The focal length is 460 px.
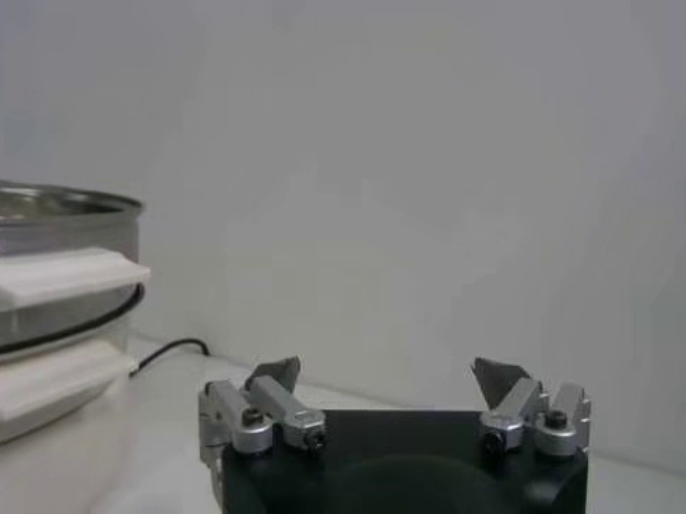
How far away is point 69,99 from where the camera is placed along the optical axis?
694 mm

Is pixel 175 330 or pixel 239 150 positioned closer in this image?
pixel 239 150

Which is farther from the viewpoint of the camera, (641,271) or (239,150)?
(239,150)

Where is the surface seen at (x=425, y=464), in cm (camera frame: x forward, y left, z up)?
(13.7, -2.5, -6.3)

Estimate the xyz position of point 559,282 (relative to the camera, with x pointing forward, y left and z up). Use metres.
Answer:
(0.466, -0.224, -0.027)

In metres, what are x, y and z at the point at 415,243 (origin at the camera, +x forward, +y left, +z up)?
(0.515, -0.082, 0.015)

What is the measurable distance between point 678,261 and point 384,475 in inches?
16.90

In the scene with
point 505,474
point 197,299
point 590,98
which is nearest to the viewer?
point 505,474

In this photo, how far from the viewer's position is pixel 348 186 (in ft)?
1.76

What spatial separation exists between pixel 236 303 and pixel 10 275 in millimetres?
390

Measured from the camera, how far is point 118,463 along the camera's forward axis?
36.9cm

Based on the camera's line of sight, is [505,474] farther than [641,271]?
No

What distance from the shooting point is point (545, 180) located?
457 millimetres

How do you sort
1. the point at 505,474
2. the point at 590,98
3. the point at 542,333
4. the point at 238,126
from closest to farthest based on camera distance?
the point at 505,474 → the point at 590,98 → the point at 542,333 → the point at 238,126

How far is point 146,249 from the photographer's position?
66.3 centimetres

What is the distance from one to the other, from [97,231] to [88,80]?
0.49 m

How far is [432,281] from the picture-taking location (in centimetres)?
51.3

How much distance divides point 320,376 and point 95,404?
0.30 metres

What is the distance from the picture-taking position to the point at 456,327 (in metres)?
0.51

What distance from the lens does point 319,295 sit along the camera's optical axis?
1.861ft

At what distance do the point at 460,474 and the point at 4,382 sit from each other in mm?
234

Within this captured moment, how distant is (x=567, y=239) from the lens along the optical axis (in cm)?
45.6

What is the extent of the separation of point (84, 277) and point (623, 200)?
17.82 inches
